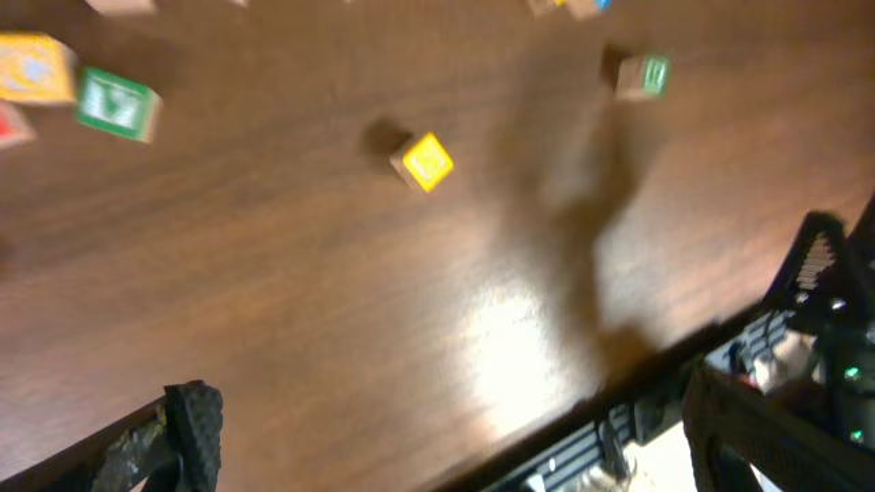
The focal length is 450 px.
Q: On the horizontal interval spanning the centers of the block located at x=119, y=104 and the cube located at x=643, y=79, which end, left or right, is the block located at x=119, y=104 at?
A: left
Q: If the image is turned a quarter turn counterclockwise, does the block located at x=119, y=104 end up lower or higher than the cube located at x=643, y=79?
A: lower
